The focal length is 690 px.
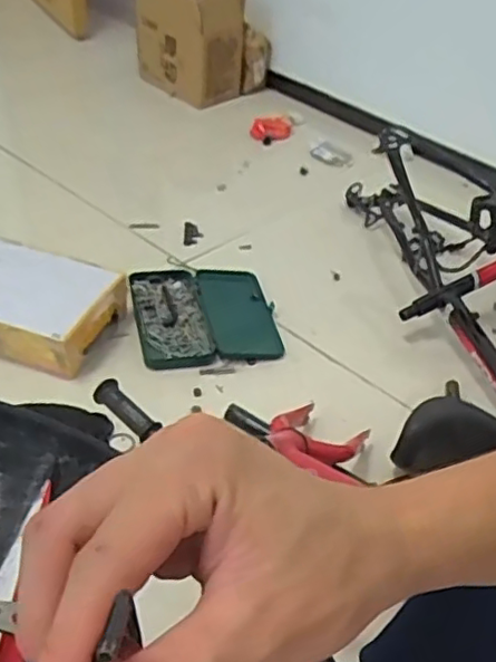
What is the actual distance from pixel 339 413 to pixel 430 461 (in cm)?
19.9

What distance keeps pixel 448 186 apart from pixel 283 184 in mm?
466

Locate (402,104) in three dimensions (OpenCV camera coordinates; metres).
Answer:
(0.400, -0.565, 1.905)

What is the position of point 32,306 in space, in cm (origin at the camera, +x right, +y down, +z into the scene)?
(-35.7, -3.4, 117.5)

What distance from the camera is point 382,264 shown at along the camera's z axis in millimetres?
1496

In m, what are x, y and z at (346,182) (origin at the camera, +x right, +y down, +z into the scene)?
(0.229, -0.332, 1.690)

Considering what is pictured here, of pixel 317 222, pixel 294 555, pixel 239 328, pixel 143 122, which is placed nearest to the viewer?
pixel 294 555

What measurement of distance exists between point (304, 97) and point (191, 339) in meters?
1.027

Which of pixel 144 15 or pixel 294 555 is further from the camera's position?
pixel 144 15

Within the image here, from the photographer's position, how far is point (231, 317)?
1264 millimetres

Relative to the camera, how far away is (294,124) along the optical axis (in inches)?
76.01

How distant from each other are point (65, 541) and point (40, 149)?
1504 mm

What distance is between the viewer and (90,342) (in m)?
1.115

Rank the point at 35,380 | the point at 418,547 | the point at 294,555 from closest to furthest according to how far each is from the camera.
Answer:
the point at 294,555
the point at 418,547
the point at 35,380

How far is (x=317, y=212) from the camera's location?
1.593 meters

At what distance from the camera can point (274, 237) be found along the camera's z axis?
1.503m

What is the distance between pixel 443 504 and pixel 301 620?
0.071 metres

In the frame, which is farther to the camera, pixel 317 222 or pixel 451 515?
pixel 317 222

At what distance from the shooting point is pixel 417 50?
1.851m

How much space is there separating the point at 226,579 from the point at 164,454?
0.039 metres

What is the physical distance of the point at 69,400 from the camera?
3.687 ft

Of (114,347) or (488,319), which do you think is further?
(488,319)

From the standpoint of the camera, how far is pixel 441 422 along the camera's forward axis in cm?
98.4
